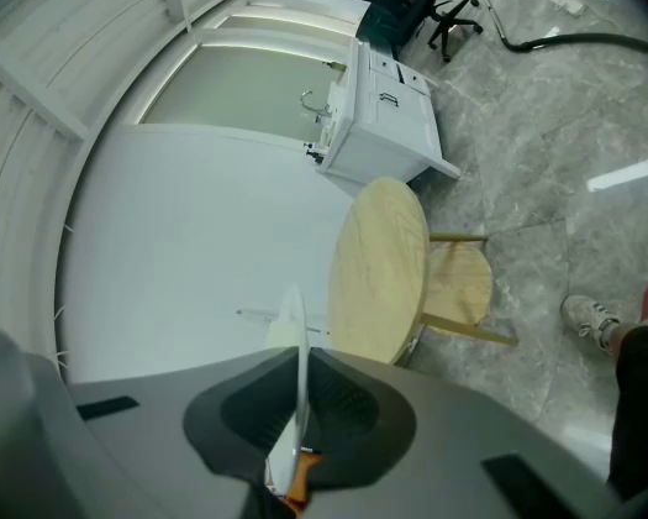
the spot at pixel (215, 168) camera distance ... 105.0 cm
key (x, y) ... Not in view
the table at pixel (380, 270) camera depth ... 43.4 cm
